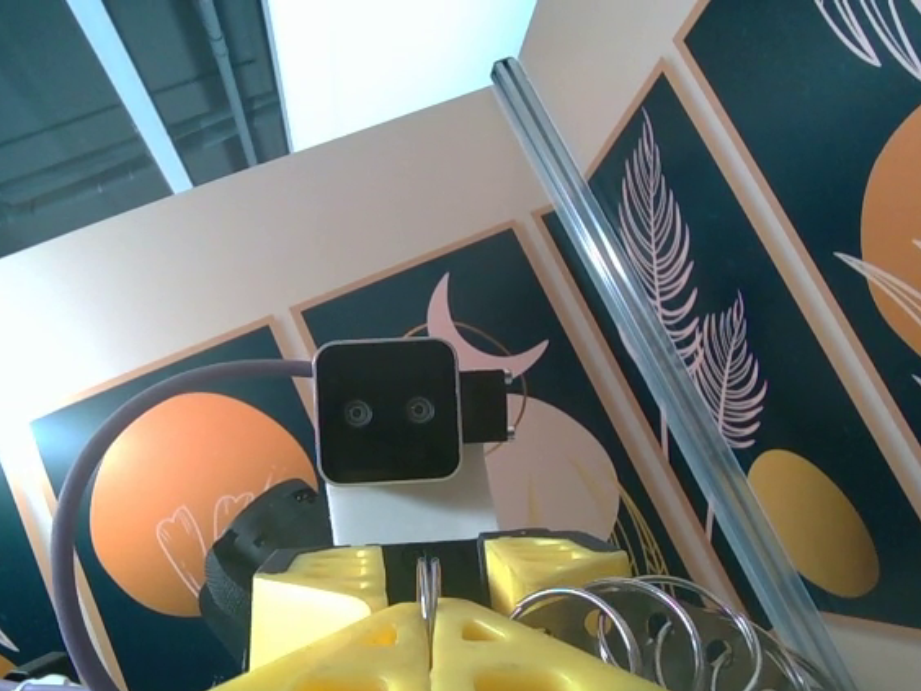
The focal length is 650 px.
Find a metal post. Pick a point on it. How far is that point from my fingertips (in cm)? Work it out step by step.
Where the fingertips would meet: pixel (431, 636), depth ≈ 9.3 cm
Metal post: pixel (783, 595), depth ≈ 78.3 cm
Forward = object depth - fingertip depth = 78.3 - 9.3 = 69.0 cm
Right of the fingertips ≈ 44.6 cm
Down from the fingertips ≈ 20.6 cm
Distance = sqrt(forward^2 + right^2 + down^2) = sqrt(69.0^2 + 44.6^2 + 20.6^2) = 84.7 cm
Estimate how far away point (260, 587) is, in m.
0.120
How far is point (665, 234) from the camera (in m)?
0.747
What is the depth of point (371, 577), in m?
0.123
